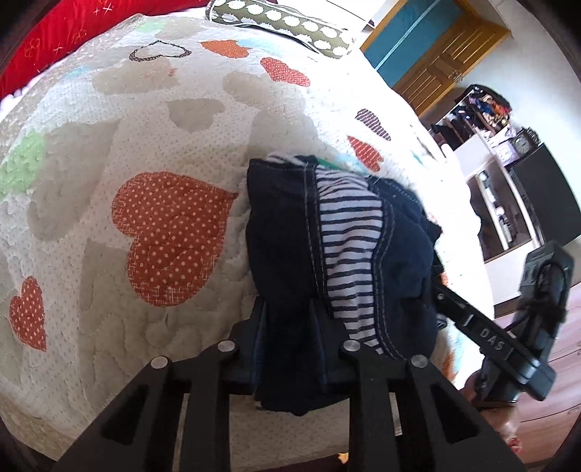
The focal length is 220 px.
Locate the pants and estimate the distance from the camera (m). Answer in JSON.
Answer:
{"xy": [291, 254], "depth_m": 0.116}

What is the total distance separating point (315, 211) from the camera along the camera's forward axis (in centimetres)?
11.7

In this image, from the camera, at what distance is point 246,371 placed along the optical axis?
2.59 inches

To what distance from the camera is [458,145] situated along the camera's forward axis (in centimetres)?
147.7

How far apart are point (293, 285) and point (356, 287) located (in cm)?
3.2

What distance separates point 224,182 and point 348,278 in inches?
4.45

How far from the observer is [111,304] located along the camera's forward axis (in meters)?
0.095

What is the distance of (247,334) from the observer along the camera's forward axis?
84 mm

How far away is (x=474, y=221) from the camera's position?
1.064ft

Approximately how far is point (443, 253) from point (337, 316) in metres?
0.247

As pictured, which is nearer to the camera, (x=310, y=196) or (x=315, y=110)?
(x=310, y=196)

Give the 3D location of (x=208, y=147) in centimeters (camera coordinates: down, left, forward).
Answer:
(-8.0, 6.6, 16.4)

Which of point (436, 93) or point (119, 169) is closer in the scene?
point (119, 169)

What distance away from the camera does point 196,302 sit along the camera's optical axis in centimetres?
11.9

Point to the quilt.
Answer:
(91, 218)

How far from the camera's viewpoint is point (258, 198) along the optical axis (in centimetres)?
13.1

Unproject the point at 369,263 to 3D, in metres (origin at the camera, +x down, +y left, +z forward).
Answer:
(0.009, -0.040, 0.104)

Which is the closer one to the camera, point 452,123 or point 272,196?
point 272,196

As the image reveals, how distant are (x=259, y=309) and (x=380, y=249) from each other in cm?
6.7
